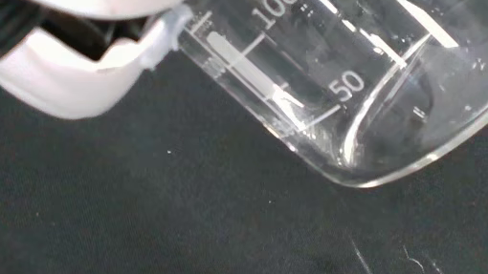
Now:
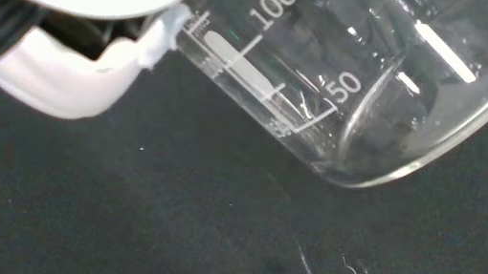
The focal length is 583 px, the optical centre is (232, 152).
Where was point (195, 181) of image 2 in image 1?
[229, 180]
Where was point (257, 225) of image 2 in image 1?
[302, 221]
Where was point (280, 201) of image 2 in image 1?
[325, 194]
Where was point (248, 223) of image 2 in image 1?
[291, 220]
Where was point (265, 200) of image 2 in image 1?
[308, 194]
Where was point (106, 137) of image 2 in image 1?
[131, 142]
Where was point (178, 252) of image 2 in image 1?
[217, 255]
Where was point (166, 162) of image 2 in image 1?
[196, 162]
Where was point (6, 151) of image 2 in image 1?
[30, 164]
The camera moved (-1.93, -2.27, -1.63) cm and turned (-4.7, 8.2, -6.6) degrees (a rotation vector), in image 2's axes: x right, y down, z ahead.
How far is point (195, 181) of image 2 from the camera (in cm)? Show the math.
In image 1: (229, 180)
Lens distortion: small
Without the rotation = (229, 180) rotated by (4.7, -8.2, 6.6) degrees = (145, 127)
Shift in y = 127 - 181 = -54 px
Pixels from centre = 127 - 152 = -25 px
Depth = (focal length * move down - pixels from centre * move ahead) / shift = (583 * (-2.27) - (-25) * (-1.63)) / (-54) = (-1323.41 - 40.75) / (-54) = -1364.16 / (-54) = 25.3 cm
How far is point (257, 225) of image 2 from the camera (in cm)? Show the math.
In image 1: (302, 221)
Lens distortion: small
Without the rotation = (302, 221) rotated by (4.7, -8.2, 6.6) degrees = (213, 175)
Shift in y = 175 - 225 = -50 px
Pixels from centre = 175 - 152 = 23 px
Depth = (focal length * move down - pixels from centre * move ahead) / shift = (583 * (-2.27) - 23 * (-1.63)) / (-50) = (-1323.41 - (-37.49)) / (-50) = -1285.92 / (-50) = 25.7 cm
